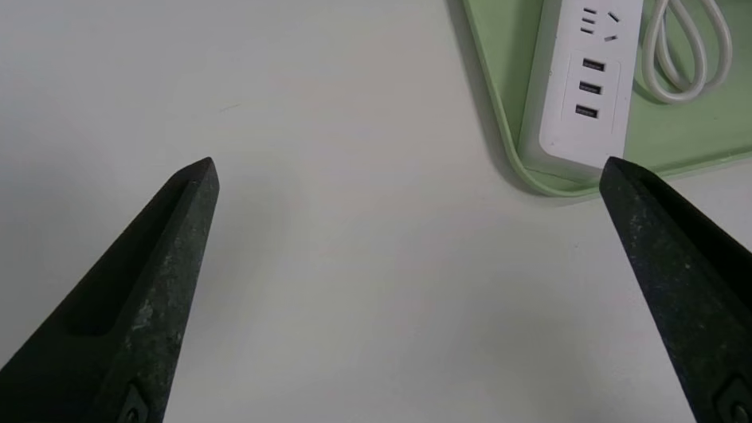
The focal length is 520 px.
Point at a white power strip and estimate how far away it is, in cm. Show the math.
Position in the image: (590, 18)
Opposite edges: (539, 30), (637, 46)
Size in the image = √((637 − 539)² + (46 − 30)²) = 99 px
Real size ≈ 5.5 cm
Distance from the camera = focal length × real size ÷ size in the image = 520 × 5.5 ÷ 99 = 28.9 cm
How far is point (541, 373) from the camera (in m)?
0.283
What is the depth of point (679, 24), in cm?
32.6
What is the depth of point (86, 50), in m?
0.293
